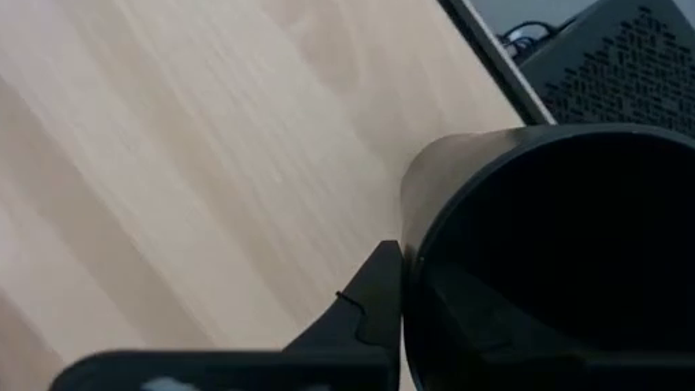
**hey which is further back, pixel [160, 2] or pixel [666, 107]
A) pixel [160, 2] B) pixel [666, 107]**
B

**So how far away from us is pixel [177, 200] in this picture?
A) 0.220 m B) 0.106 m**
A

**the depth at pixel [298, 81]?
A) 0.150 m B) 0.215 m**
B

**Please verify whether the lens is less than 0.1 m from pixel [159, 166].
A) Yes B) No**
B

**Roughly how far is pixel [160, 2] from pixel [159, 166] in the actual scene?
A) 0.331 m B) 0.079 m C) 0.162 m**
B

